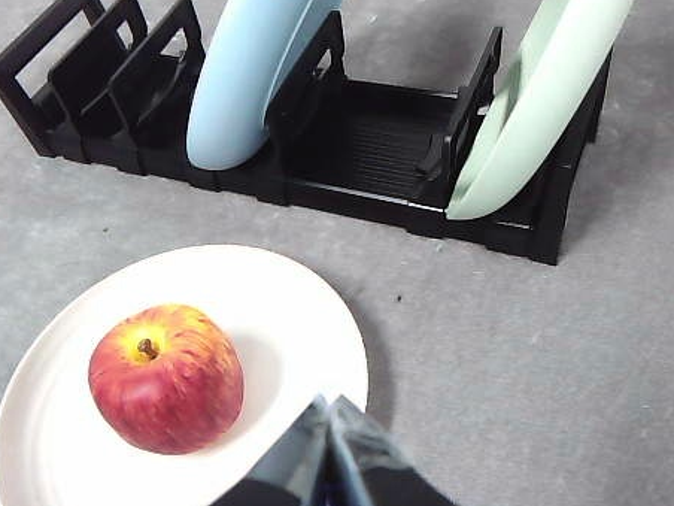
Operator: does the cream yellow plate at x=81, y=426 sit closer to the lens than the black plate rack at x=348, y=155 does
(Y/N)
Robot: Y
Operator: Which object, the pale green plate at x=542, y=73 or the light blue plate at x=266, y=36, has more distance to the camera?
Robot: light blue plate
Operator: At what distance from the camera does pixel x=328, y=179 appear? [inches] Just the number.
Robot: 18.2
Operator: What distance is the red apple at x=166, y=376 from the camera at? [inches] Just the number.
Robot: 12.0
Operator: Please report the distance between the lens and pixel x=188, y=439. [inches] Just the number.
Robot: 12.6
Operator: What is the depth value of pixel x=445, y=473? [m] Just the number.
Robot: 0.328
